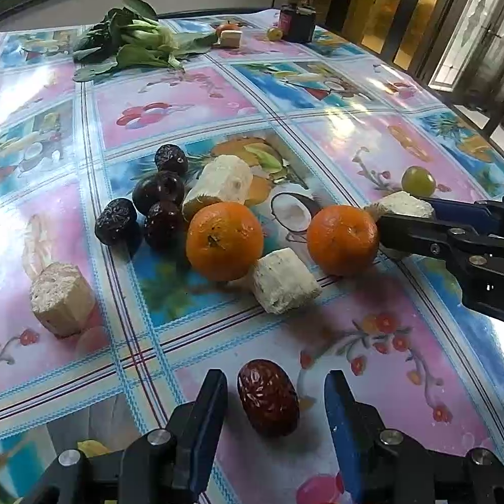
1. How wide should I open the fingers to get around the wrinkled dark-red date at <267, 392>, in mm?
~21 mm
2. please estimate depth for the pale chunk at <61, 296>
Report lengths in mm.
~110 mm
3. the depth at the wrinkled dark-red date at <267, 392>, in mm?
~113 mm
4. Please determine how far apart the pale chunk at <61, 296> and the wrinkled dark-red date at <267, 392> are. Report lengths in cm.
~9.5 cm
